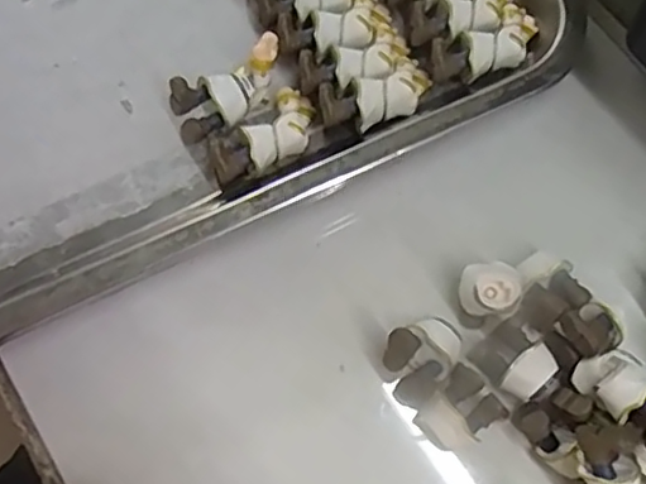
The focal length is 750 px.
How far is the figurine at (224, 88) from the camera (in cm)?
29.7
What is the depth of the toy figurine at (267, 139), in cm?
29.6
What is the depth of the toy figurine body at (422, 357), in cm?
27.7
